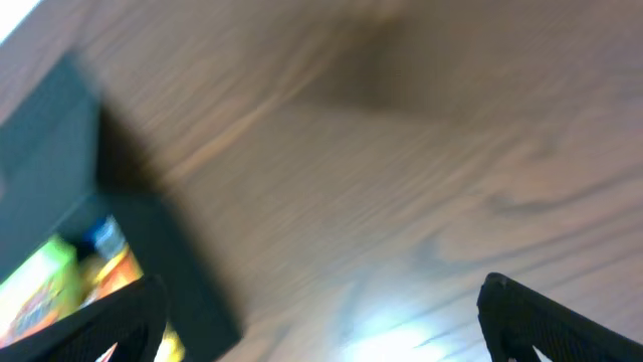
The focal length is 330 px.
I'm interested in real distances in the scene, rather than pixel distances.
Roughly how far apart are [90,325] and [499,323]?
95 millimetres

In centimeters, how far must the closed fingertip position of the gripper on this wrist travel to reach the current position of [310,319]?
22.7

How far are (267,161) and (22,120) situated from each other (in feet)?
1.212

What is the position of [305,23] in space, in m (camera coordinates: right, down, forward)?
(-0.013, -0.155, 0.324)

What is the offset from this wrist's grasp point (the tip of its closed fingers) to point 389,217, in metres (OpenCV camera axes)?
(0.063, -0.001, 0.193)

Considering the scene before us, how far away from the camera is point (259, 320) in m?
0.316

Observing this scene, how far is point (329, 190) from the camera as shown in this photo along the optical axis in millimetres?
305

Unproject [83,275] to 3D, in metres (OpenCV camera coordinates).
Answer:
(-0.225, 0.091, 0.310)

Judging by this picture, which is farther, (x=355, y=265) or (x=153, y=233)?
(x=153, y=233)

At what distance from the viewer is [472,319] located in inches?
10.33

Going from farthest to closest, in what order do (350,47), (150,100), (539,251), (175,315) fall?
(150,100) → (350,47) → (175,315) → (539,251)

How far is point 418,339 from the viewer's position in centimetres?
27.3

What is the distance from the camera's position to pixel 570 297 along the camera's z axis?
0.802 ft

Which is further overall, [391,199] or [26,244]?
[26,244]

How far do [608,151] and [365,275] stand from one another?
21.2 cm

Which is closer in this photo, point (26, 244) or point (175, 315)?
point (175, 315)

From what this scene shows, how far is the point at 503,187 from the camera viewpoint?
26.3cm

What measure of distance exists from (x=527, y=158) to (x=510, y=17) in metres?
0.119

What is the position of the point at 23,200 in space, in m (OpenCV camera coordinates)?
(-0.322, 0.023, 0.353)

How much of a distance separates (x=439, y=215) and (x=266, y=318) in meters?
0.188

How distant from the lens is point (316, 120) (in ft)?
1.028

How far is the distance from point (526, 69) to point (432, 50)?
7.7 centimetres

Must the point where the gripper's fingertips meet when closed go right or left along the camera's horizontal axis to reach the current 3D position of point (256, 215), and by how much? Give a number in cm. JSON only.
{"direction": "left", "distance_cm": 6.1}

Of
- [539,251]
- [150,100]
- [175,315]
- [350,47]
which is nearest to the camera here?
[539,251]

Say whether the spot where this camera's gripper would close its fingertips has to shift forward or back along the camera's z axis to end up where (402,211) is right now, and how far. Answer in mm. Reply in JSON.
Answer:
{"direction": "forward", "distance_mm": 190}

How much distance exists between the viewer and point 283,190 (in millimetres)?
318

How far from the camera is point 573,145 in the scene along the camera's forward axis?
25.1 centimetres
